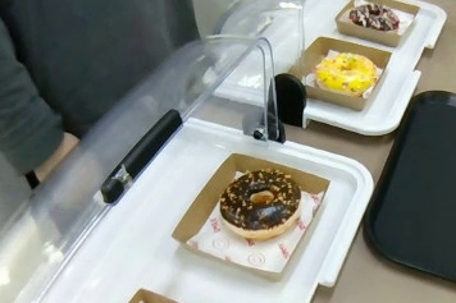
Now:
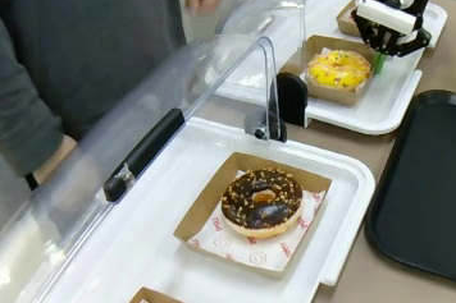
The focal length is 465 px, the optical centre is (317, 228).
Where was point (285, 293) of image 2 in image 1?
[283, 294]
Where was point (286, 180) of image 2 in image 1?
[284, 181]
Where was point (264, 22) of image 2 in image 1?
[263, 23]
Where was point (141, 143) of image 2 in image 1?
[138, 145]
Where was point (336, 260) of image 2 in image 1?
[334, 261]
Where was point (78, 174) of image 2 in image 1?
[78, 173]
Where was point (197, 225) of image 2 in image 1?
[196, 226]
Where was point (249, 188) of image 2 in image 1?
[247, 189]
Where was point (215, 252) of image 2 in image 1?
[214, 253]
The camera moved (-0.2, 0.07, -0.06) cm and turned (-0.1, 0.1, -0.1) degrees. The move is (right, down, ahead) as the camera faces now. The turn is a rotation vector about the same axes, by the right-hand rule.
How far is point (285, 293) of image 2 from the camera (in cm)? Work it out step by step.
Same point in image 1: (283, 294)
Lens distortion: small
Corrected for the turn = (283, 294) rotated by (0.1, -0.1, 0.1) degrees = (282, 293)
Shift in x = 282 − 285 = -3 px, too small to triangulate
Depth by eye ≈ 46.9 cm
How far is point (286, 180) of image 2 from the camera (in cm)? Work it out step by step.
Same point in image 1: (284, 181)
Lens distortion: small
Corrected for the turn = (284, 181) rotated by (0.1, -0.1, 0.1) degrees = (283, 180)
Shift in x = 283 − 286 = -3 px, too small to triangulate
Depth by eye ≈ 53.6 cm
